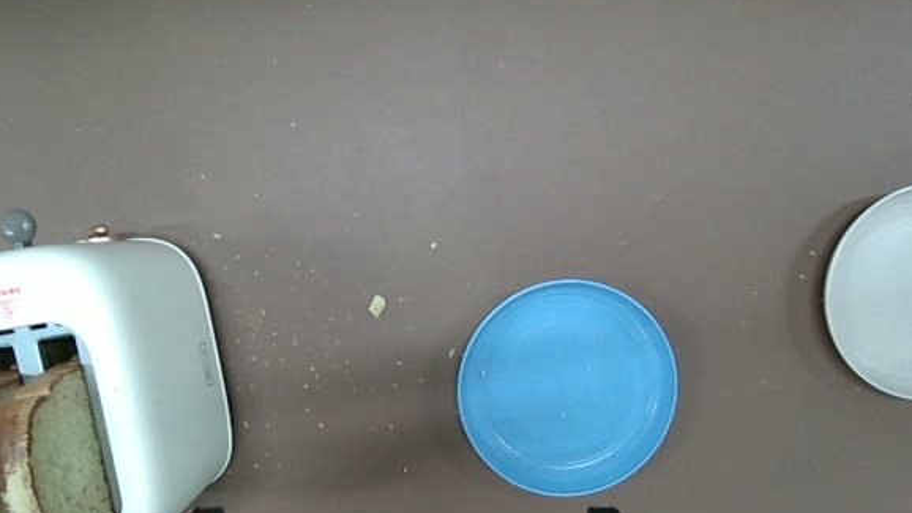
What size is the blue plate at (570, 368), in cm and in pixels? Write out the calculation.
Real span ≈ 19.7 cm
Edge pixels: (458, 387), (676, 387)
Span in the image = 676 - 458 = 218 px
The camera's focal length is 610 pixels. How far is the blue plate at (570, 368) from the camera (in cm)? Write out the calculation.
Depth = focal length × real span / span in the image = 610 × 19.7 / 218 = 55.1 cm
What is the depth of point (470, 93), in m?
0.55
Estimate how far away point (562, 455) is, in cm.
57.3
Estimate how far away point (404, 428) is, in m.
0.57
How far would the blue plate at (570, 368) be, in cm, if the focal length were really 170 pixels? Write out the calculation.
Depth = focal length × real span / span in the image = 170 × 19.7 / 218 = 15.4 cm
